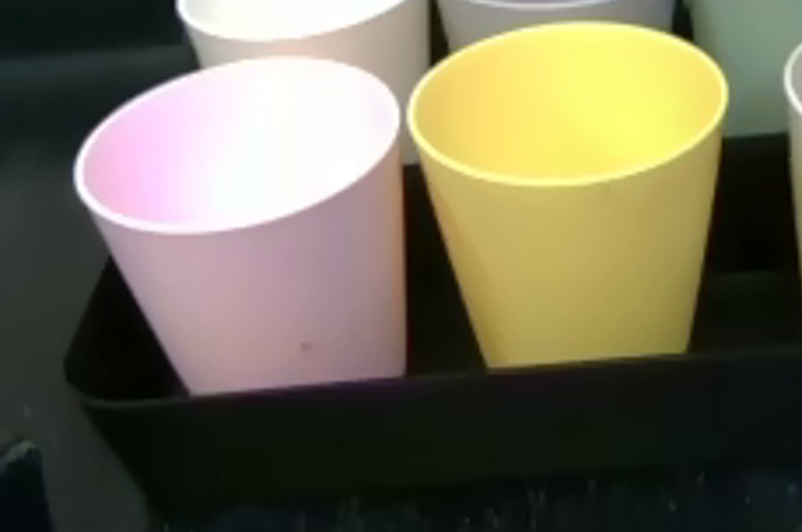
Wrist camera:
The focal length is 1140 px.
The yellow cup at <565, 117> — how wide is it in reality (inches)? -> 2.5 inches
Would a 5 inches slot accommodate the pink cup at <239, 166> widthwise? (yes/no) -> Yes
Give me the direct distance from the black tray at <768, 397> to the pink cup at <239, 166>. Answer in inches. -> 5.7 inches
